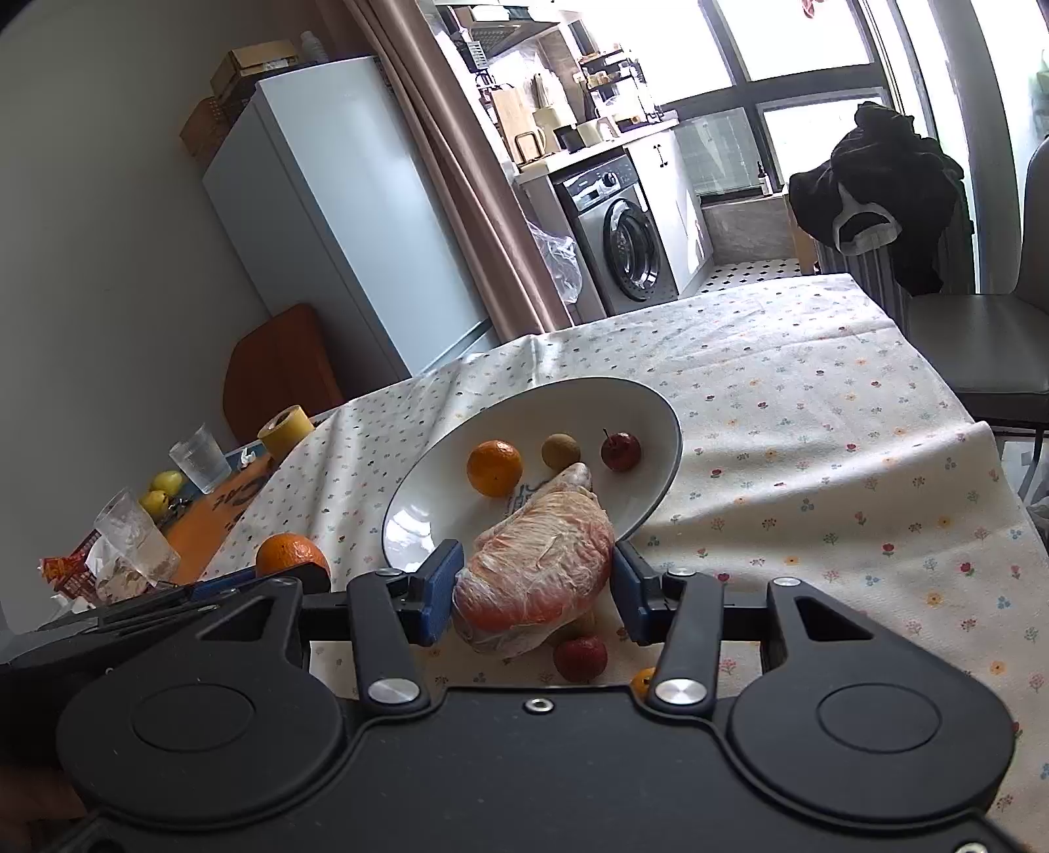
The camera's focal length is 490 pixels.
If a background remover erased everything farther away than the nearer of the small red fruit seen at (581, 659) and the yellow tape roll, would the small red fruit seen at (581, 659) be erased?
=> No
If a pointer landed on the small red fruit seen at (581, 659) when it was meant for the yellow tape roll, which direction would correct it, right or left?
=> Left
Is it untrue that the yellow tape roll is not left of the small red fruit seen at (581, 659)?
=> Yes
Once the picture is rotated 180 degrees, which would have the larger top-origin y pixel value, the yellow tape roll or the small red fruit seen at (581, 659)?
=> The yellow tape roll
